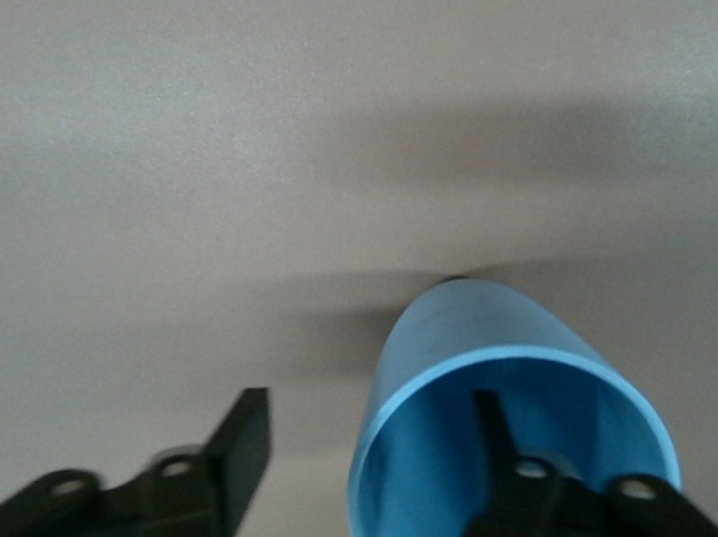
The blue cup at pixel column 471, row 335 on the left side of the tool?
no
